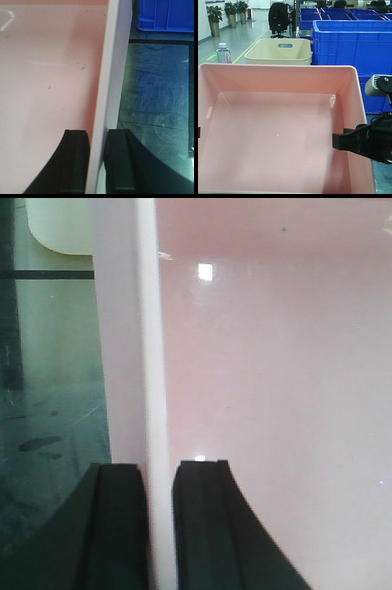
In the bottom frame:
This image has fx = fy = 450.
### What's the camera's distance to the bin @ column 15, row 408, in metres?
Approx. 0.374 m.

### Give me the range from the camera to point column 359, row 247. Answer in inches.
Approx. 9.6 in.

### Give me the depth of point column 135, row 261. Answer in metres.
Approx. 0.106 m.

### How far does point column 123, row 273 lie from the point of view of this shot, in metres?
Approx. 0.122 m.

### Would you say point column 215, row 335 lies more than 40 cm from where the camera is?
Nope.

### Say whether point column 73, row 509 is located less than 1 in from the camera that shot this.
Nope.

